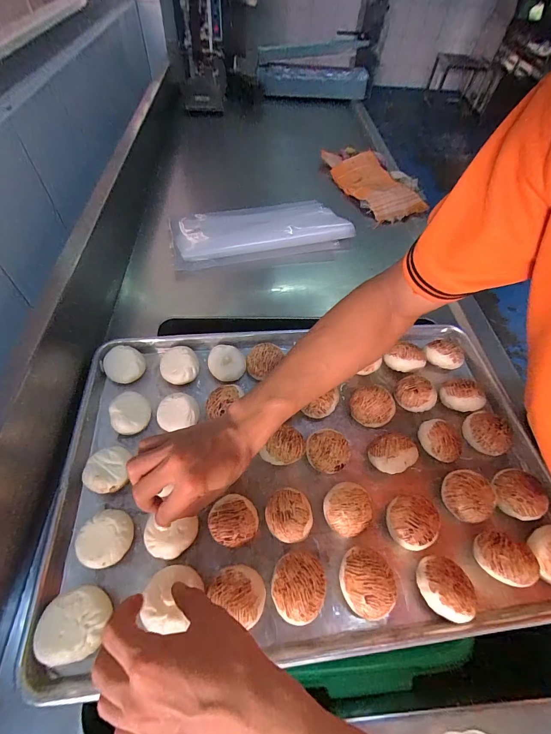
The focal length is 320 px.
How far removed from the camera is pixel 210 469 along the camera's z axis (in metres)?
0.30

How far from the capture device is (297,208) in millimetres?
782

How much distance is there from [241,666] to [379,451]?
0.27 meters

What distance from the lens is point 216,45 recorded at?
3.874ft

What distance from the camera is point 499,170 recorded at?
0.23 meters

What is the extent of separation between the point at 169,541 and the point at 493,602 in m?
0.36

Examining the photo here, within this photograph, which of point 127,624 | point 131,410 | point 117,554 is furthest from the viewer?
point 131,410

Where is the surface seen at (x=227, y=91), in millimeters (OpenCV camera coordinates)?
(-196, -1130, 1324)

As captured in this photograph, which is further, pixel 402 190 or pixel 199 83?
pixel 199 83

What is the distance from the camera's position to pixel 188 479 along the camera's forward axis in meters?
0.28

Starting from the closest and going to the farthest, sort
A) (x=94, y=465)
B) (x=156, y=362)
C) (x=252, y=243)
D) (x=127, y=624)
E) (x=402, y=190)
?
(x=127, y=624) → (x=94, y=465) → (x=156, y=362) → (x=252, y=243) → (x=402, y=190)

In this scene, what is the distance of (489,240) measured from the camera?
263 mm

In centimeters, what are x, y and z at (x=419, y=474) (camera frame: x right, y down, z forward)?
(19.1, 14.2, 42.7)

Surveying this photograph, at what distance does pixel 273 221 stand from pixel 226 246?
14.6cm

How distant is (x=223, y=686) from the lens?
20.3cm

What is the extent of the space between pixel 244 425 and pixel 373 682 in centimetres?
33.5

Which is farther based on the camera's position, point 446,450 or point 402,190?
point 402,190

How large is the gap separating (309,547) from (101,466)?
0.852 feet

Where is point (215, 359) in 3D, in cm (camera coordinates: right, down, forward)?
(-8.9, -1.1, 48.1)

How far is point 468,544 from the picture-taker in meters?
0.38

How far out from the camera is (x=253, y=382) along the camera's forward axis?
19.22 inches

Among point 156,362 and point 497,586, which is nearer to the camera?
point 497,586

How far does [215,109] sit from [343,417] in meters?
1.44
